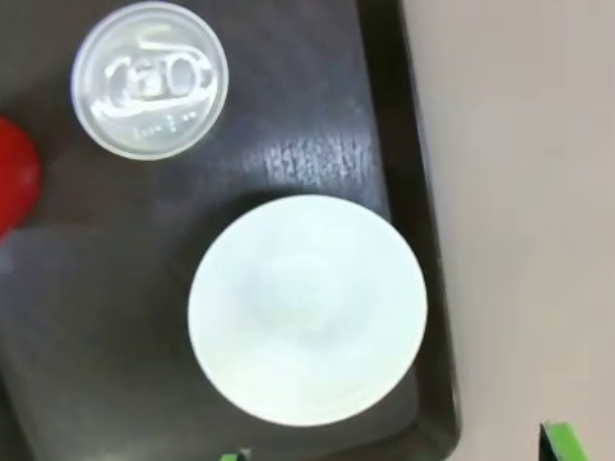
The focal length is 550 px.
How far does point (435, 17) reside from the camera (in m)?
0.301

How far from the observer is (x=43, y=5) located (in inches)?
10.02

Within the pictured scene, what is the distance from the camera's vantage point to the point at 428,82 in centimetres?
30.6

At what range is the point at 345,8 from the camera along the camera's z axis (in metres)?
0.293

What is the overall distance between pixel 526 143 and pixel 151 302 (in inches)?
9.68

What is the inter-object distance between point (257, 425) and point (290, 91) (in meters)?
0.195

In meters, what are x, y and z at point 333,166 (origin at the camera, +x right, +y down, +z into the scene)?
(0.014, -0.036, 0.306)

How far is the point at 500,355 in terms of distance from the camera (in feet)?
1.159

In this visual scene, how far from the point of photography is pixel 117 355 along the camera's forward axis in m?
0.291

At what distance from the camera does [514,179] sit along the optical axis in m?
0.331

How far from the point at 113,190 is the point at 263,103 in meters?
0.092

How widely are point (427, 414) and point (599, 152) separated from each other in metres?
0.215

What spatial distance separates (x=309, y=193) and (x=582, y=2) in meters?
0.229

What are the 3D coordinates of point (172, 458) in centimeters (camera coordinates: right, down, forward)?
(-8.4, 13.7, 30.7)

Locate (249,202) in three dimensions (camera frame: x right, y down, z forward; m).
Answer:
(-0.031, -0.015, 0.297)

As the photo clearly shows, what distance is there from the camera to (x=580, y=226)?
34.9cm

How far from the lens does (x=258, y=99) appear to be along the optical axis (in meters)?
0.291

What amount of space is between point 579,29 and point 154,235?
0.981ft
